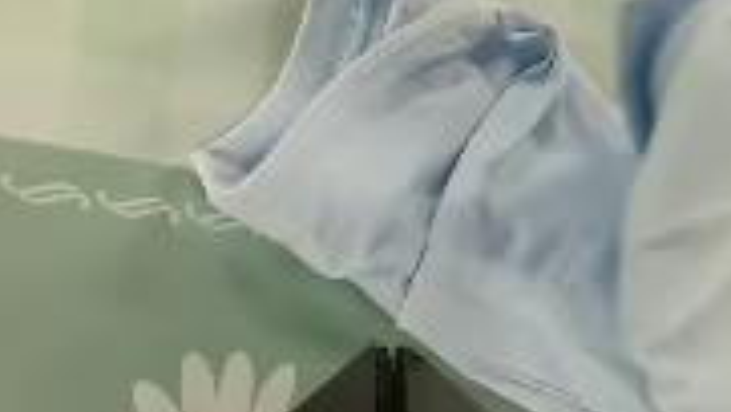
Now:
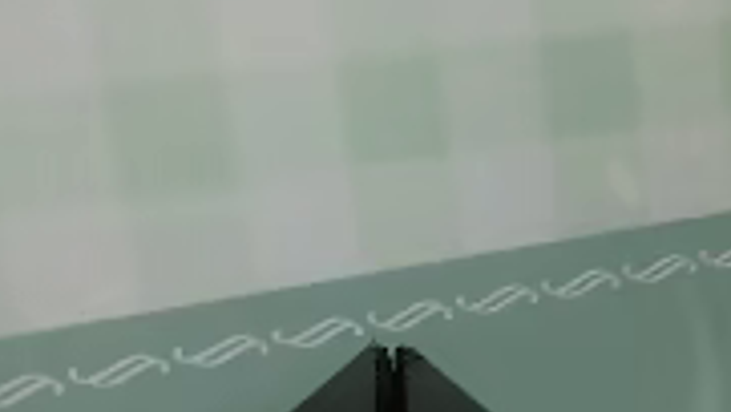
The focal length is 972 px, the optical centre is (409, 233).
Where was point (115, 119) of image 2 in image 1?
[269, 30]
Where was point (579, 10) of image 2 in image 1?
[590, 77]
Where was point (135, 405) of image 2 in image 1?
[227, 247]
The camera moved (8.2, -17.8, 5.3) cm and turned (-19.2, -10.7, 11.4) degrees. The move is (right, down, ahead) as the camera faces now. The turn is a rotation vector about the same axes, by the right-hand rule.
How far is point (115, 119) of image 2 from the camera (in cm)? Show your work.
Same point in image 1: (269, 30)
Lens distortion: small
Without the rotation = (269, 30) rotated by (19.2, 10.7, -11.4) degrees = (368, -324)
Disparity in y = -324 - 119 = -443 px
Pixels from centre = -324 - 233 = -557 px
Depth = (focal length * move down - pixels from centre * move ahead) / disparity = (972 * (-17.8) - (-557) * 5.3) / (-443) = (-17301.6 - (-2952.1)) / (-443) = -14349.5 / (-443) = 32.4 cm
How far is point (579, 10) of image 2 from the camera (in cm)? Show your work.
Same point in image 1: (590, 77)
Lens distortion: small
Without the rotation = (590, 77) rotated by (19.2, 10.7, -11.4) degrees = (747, -372)
Disparity in y = -372 - 10 = -382 px
Pixels from centre = -372 - 233 = -605 px
Depth = (focal length * move down - pixels from centre * move ahead) / disparity = (972 * (-17.8) - (-605) * 5.3) / (-382) = (-17301.6 - (-3206.5)) / (-382) = -14095.1 / (-382) = 36.9 cm
